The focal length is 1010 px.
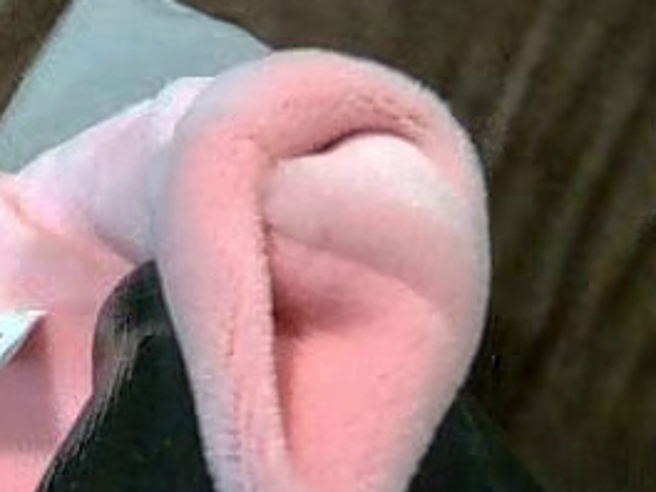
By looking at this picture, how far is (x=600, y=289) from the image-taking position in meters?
0.61

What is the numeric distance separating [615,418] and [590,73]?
0.20 metres

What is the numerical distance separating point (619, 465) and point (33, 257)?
559mm

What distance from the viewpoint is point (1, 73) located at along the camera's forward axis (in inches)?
25.67

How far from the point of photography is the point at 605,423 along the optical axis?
2.041 feet

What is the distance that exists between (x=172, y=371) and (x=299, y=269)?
1.1cm

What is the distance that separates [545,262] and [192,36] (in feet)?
0.82

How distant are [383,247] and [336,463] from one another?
0.01 metres

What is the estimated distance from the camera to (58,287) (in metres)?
0.11

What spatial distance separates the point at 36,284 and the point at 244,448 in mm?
61

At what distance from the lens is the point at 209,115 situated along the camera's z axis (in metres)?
0.07

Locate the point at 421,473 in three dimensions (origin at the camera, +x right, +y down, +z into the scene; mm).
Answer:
(6, 14, 65)

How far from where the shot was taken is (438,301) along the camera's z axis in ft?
0.22

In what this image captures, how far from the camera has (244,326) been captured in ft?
0.21

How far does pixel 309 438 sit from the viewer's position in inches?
2.47

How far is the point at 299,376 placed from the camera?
6.5 cm

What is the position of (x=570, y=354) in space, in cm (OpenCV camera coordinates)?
(14.0, 6.4, 62.8)

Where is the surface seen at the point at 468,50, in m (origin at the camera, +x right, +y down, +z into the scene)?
(0.083, -0.120, 0.637)
